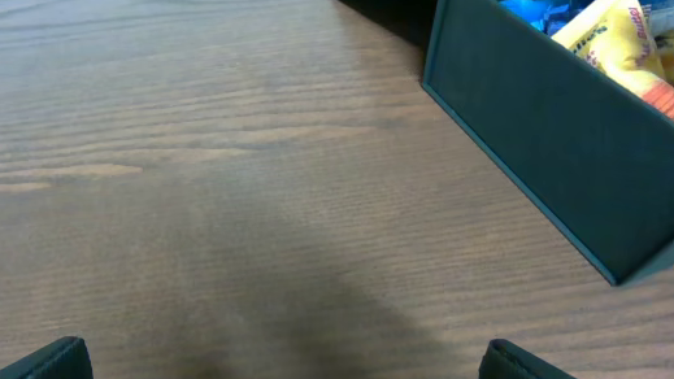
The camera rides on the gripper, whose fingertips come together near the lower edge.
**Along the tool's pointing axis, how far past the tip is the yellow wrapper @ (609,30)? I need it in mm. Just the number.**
195

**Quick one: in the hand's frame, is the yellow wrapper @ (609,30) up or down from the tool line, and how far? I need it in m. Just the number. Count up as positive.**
+0.061

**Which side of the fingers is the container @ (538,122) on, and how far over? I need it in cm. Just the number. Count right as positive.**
+13.8

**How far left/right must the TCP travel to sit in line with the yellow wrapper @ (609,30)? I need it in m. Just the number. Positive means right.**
+0.191

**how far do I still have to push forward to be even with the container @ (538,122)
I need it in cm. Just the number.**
15.2

